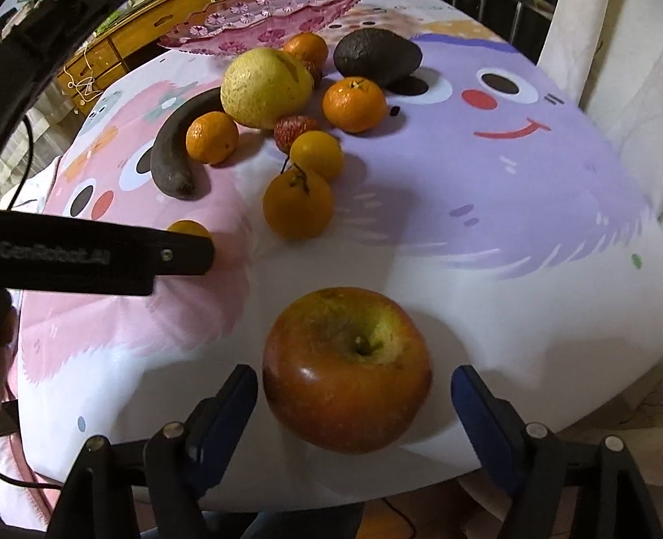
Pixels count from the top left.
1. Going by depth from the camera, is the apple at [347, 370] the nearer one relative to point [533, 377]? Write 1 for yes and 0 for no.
1
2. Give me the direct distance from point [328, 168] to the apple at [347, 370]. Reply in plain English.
It's about 12.2 cm.
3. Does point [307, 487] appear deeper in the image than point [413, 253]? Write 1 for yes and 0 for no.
0
